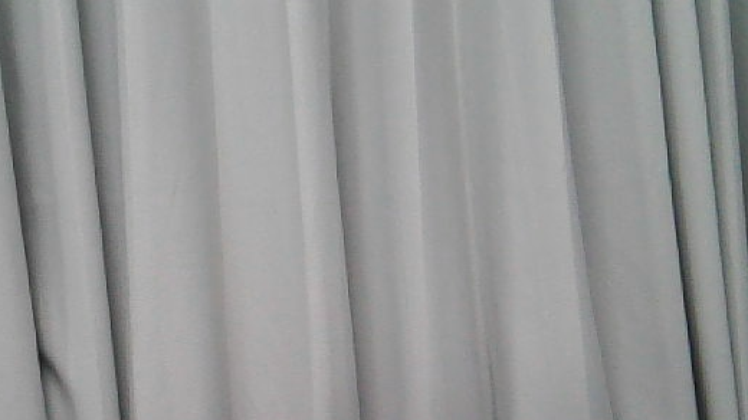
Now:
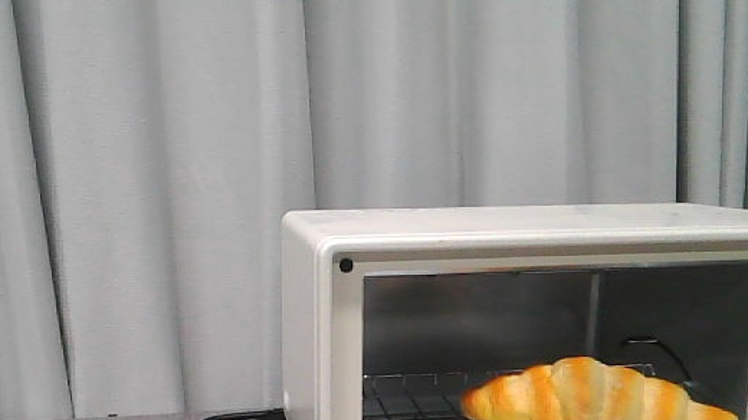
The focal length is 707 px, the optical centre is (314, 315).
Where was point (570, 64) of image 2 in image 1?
[582, 296]
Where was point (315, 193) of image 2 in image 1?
[360, 408]
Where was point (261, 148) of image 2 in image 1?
[311, 376]
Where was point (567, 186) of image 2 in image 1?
[590, 401]
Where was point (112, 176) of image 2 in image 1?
[183, 406]
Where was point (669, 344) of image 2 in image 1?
out of view
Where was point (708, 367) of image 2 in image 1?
out of view
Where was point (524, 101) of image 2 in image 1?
[543, 327]
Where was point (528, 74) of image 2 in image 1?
[545, 304]
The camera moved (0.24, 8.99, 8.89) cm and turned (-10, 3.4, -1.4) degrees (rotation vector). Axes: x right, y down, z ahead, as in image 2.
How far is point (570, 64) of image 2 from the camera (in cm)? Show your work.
Same point in image 1: (582, 296)
Lens distortion: small
With the camera's turn undone = (582, 296) rotated by (10, -3.4, 1.4) degrees = (541, 178)
Disparity in y = 178 - 64 = 114 px
Pixels from centre = 178 - 315 = -137 px
Depth = (focal length * move down - pixels from centre * move ahead) / disparity = (707 * 8.99 - (-137) * 8.89) / 114 = (6355.93 - (-1217.93)) / 114 = 7573.86 / 114 = 66.4 cm
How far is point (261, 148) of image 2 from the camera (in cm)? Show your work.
Same point in image 1: (311, 376)
Lens distortion: small
With the camera's turn undone = (311, 376) rotated by (10, -3.4, 1.4) degrees = (269, 252)
Disparity in y = 252 - 148 = 104 px
Pixels from centre = 252 - 315 = -63 px
Depth = (focal length * move down - pixels from centre * move ahead) / disparity = (707 * 8.99 - (-63) * 8.89) / 104 = (6355.93 - (-560.07)) / 104 = 6916 / 104 = 66.5 cm
